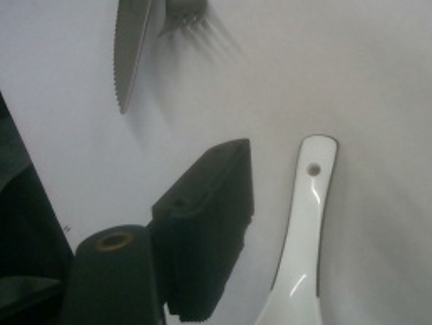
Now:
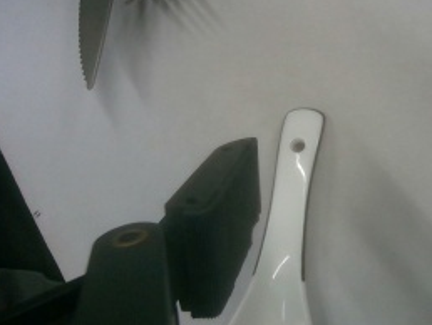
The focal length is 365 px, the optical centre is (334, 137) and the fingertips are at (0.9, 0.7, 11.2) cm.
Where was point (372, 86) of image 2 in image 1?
[383, 115]
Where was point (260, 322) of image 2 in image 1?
out of view
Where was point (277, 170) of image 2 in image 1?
[294, 193]
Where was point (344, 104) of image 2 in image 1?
[357, 132]
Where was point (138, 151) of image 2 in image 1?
[163, 171]
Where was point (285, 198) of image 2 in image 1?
[301, 220]
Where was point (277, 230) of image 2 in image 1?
[293, 250]
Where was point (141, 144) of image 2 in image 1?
[166, 165]
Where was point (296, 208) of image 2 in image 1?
[312, 229]
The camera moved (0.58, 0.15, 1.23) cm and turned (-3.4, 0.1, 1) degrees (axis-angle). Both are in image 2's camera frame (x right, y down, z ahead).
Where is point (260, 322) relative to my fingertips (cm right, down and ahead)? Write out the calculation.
In image 1: out of view, so can't triangulate
Depth ≈ 12.7 cm
Right of the camera = (x − centre x) × depth / focal length = (260 − 334) × 12.7 / 365 = -2.6 cm
Down from the camera = (y − centre y) × depth / focal length = (322 − 137) × 12.7 / 365 = 6.4 cm
From the fingertips = (right, down, depth) − fingertips = (-2.6, 6.4, 12.7) − (0.9, 0.7, 11.2) = (-3.5, 5.7, 1.5) cm
Would closing now pinch that exact spot? no
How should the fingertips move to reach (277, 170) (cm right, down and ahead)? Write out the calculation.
In image 1: (294, 193)
Lens distortion: small, but there's too little parallax to triangulate reliably
Depth ≈ 14.2 cm
Right of the camera = (x − centre x) × depth / focal length = (277 − 334) × 14.2 / 365 = -2.2 cm
Down from the camera = (y − centre y) × depth / focal length = (170 − 137) × 14.2 / 365 = 1.3 cm
From the fingertips = (right, down, depth) − fingertips = (-2.2, 1.3, 14.2) − (0.9, 0.7, 11.2) = (-3.1, 0.6, 3.0) cm
Would closing now pinch that exact spot? no
